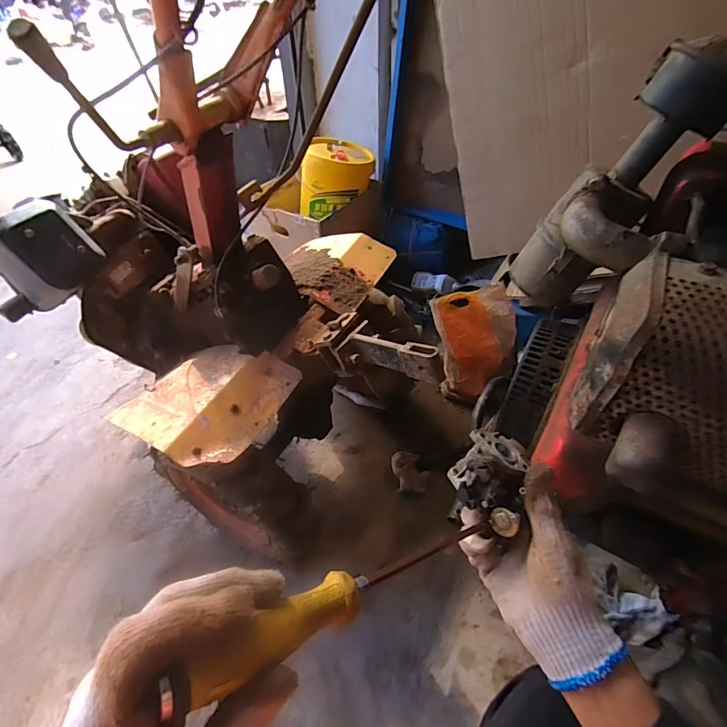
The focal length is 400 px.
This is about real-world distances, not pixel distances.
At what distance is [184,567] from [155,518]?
15.0cm

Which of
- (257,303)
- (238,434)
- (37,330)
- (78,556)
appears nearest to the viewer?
(238,434)

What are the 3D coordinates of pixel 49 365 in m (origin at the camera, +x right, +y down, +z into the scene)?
(-1.009, 0.007, 1.301)

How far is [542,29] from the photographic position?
3.527 ft

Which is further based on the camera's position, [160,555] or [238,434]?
[160,555]

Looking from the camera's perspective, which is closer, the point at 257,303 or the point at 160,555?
the point at 257,303

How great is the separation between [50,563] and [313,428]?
650 millimetres

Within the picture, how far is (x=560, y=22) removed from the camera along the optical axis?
3.454ft

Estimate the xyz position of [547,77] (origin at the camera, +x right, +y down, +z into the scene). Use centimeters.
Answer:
(50.7, -78.8, 111.5)

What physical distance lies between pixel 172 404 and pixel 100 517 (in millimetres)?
520

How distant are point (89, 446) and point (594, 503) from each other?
1.20 metres

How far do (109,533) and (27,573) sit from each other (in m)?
0.16

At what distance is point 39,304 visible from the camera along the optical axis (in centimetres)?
84.2

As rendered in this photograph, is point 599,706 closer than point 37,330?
Yes

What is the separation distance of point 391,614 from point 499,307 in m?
0.87

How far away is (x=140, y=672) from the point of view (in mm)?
176

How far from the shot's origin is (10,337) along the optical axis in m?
1.37

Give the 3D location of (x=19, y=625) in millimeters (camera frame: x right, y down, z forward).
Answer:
(-703, 536, 827)

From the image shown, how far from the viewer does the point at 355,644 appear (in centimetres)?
85.0

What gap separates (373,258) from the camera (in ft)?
3.15

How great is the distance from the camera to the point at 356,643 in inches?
33.49

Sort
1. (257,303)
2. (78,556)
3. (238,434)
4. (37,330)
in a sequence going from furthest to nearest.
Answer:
(37,330)
(78,556)
(257,303)
(238,434)

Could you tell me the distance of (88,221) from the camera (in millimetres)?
791
